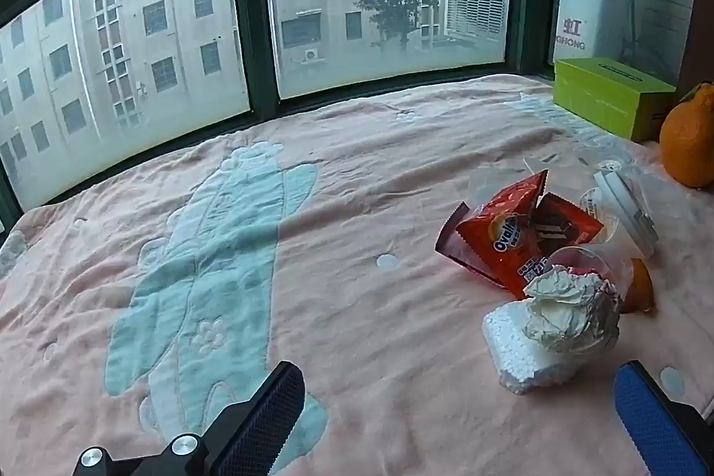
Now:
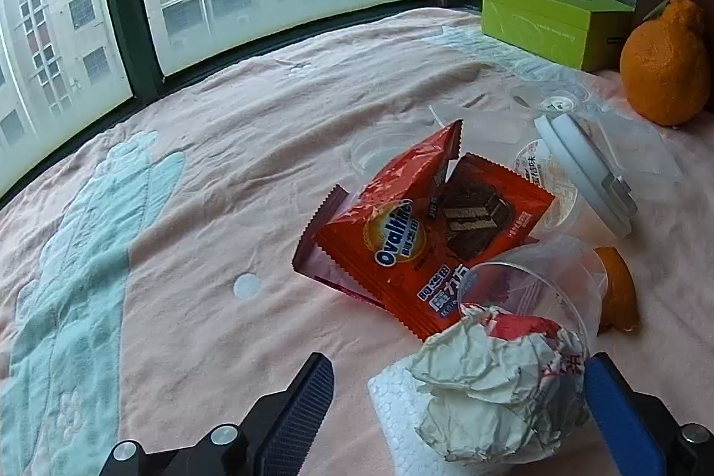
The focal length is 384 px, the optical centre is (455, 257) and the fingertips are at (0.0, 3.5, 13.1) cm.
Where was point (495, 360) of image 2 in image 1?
[573, 283]
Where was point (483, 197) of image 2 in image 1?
[558, 220]
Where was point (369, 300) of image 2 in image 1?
[483, 274]
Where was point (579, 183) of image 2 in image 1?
[620, 216]
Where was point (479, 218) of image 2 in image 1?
[556, 232]
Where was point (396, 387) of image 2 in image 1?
[505, 317]
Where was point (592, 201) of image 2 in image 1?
[628, 228]
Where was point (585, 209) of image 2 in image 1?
[623, 234]
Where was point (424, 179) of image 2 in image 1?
[525, 203]
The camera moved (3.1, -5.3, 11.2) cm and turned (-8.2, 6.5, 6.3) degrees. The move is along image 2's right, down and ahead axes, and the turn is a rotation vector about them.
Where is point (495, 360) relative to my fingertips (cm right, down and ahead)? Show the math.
In image 1: (573, 283)
Lens distortion: small
Corrected for the turn = (573, 283) rotated by (8.2, -6.5, -6.3) degrees = (526, 218)
Disparity in y = 218 - 360 = -142 px
Pixels from centre = 218 - 257 = -39 px
Depth = (focal length · move down - pixels from centre · move ahead) / disparity = (384 · (-5.3) - (-39) · 11.2) / (-142) = (-2035.2 - (-436.8)) / (-142) = -1598.4 / (-142) = 11.3 cm
Right of the camera = (x - centre x) · depth / focal length = (495 - 455) · 11.3 / 384 = 1.2 cm
Down from the camera = (y - centre y) · depth / focal length = (360 - 257) · 11.3 / 384 = 3.0 cm
From the fingertips = (right, down, depth) - fingertips = (1.2, 3.0, 11.3) - (0.0, 3.5, 13.1) = (1.2, -0.5, -1.8) cm
Is that point where the fingertips would close? yes
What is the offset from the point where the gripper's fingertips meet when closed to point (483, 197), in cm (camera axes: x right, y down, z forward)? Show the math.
In image 1: (558, 220)
Lens distortion: small
Corrected for the turn = (558, 220) rotated by (8.2, -6.5, -6.3) degrees = (507, 156)
Disparity in y = 156 - 197 = -41 px
Pixels from centre = 156 - 257 = -101 px
Depth = (focal length · move down - pixels from centre · move ahead) / disparity = (384 · (-5.3) - (-101) · 11.2) / (-41) = (-2035.2 - (-1131.2)) / (-41) = -904 / (-41) = 22.0 cm
Right of the camera = (x - centre x) · depth / focal length = (483 - 455) · 22.0 / 384 = 1.6 cm
Down from the camera = (y - centre y) · depth / focal length = (197 - 257) · 22.0 / 384 = -3.4 cm
From the fingertips = (right, down, depth) - fingertips = (1.6, -3.4, 22.0) - (0.0, 3.5, 13.1) = (1.6, -6.9, 8.9) cm
Is that point where the fingertips would close? no
